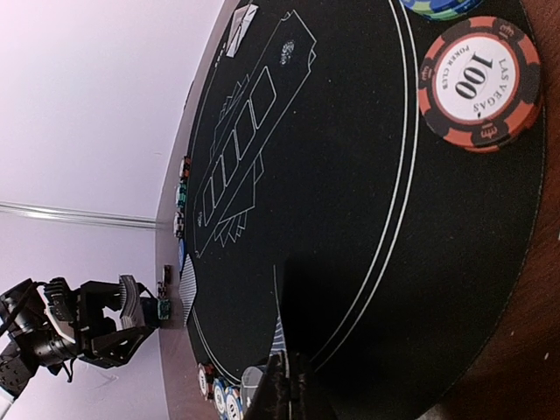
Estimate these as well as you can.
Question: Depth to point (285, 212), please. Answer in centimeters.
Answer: About 16.7 centimeters from the camera.

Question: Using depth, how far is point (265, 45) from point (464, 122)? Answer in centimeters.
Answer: ~20.5 centimeters

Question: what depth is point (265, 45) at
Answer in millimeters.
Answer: I'd estimate 225 millimeters.

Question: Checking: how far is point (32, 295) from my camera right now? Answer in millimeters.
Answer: Approximately 291 millimeters.

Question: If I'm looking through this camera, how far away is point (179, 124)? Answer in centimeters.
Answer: Point (179, 124) sits about 64.6 centimeters away.

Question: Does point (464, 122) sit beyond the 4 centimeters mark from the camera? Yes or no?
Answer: yes

